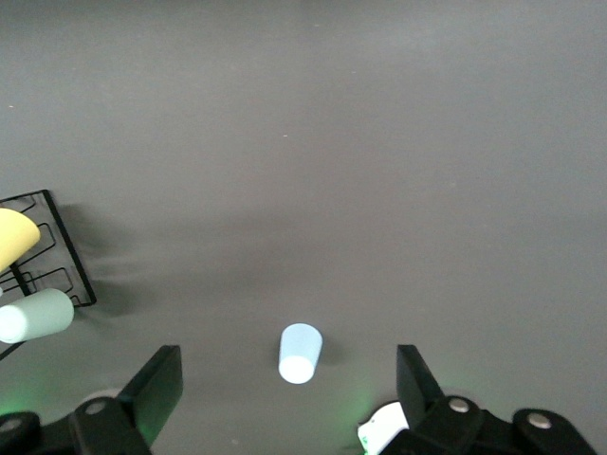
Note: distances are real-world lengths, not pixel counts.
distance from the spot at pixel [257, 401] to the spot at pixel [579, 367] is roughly 61 centimetres
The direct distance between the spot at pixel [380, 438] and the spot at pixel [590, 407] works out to 40 centimetres.
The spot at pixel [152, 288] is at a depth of 68 centimetres.
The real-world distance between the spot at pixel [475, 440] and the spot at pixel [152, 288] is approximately 68 centimetres.
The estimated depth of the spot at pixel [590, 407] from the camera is 69 centimetres.
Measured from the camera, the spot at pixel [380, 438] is 67 centimetres away.
